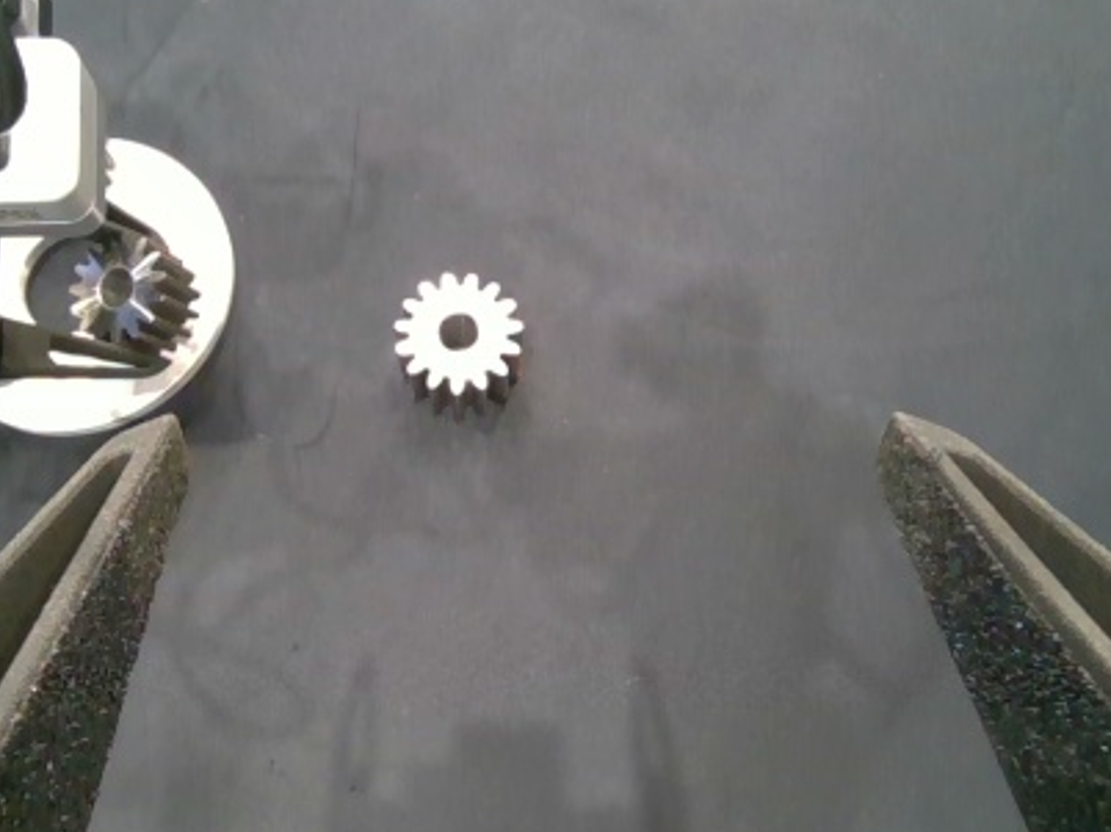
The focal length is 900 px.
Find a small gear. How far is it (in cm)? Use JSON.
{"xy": [457, 346], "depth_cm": 36.5}
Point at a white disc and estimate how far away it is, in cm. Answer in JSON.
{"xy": [156, 189], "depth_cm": 39.3}
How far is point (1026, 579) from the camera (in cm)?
9.1
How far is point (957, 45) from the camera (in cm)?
40.0
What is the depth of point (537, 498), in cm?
36.1
